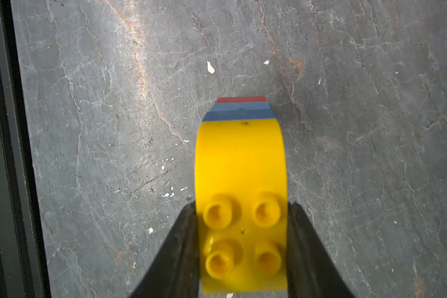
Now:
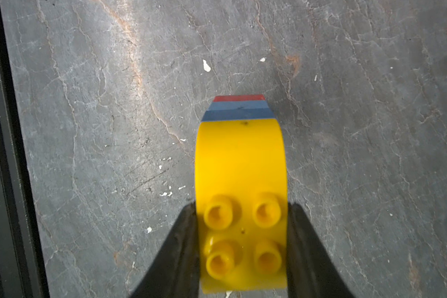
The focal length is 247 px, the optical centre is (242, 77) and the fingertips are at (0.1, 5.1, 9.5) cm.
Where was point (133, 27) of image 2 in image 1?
[139, 28]
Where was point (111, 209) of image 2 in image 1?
[113, 208]
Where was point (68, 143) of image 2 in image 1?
[73, 142]
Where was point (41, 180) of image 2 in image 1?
[46, 177]
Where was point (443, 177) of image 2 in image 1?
out of view
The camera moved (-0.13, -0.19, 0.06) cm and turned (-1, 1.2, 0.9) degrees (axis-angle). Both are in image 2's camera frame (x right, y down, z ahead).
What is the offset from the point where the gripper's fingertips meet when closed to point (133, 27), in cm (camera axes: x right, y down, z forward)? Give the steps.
Same point in image 1: (139, 28)
Lens distortion: small
Without the rotation = (139, 28) rotated by (1, -1.2, -0.9) degrees = (132, 25)
Shift in y = 25 − 27 = -2 px, too small to triangulate
Depth by eye ≈ 23.2 cm
Right of the camera ≈ -10.2 cm
Down from the camera ≈ -4.4 cm
Offset = (right, down, depth) − fingertips = (-10.2, -4.4, 23.2) − (0.1, 5.1, 9.5) = (-10.3, -9.5, 13.7) cm
If I closed now, would that point be between the fingertips? no
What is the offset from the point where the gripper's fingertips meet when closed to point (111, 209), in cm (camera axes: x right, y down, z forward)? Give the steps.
Same point in image 1: (113, 208)
Lens distortion: small
Without the rotation = (113, 208) rotated by (1, -1.2, -0.9) degrees = (110, 206)
Shift in y = 206 − 209 = -3 px, too small to triangulate
Depth by eye ≈ 24.9 cm
Right of the camera ≈ -13.1 cm
Down from the camera ≈ 12.4 cm
Offset = (right, down, depth) − fingertips = (-13.1, 12.4, 24.9) − (0.1, 5.1, 9.5) = (-13.2, 7.3, 15.4) cm
If I closed now, would that point be between the fingertips? no
